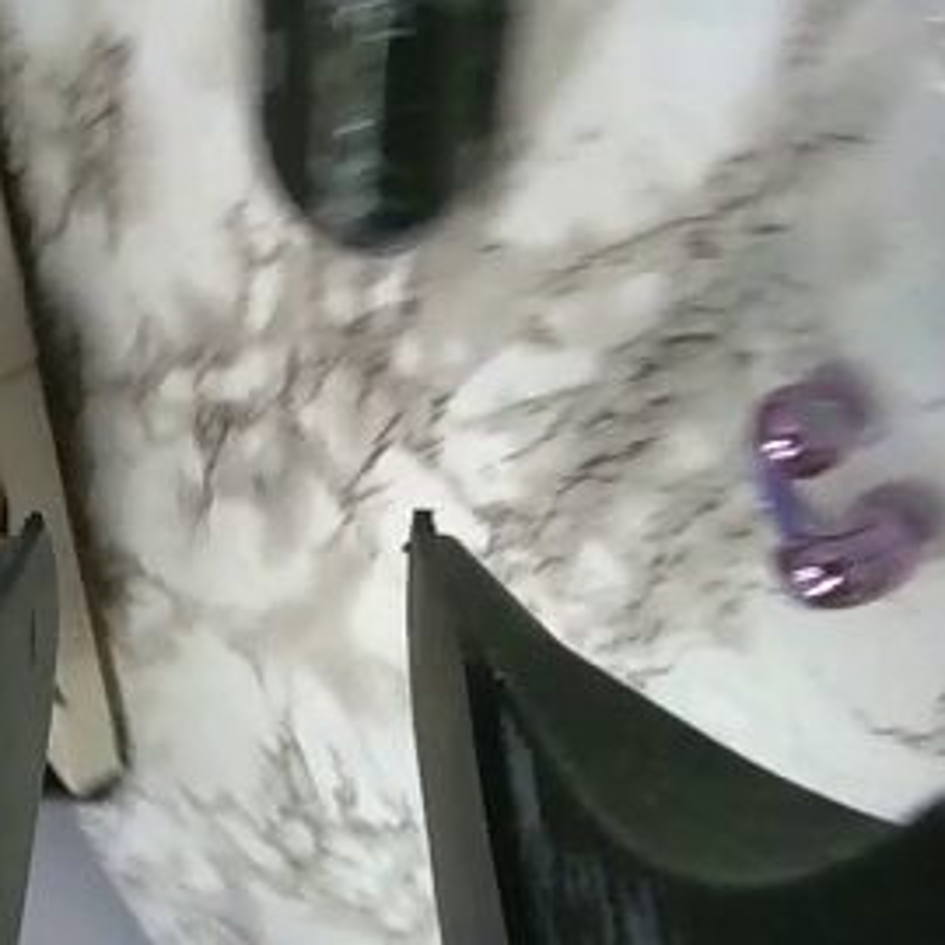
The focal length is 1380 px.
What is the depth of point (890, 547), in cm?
17.9
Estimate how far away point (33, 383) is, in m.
0.417
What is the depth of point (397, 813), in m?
0.368
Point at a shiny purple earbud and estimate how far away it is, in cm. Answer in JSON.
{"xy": [855, 558], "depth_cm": 17.9}
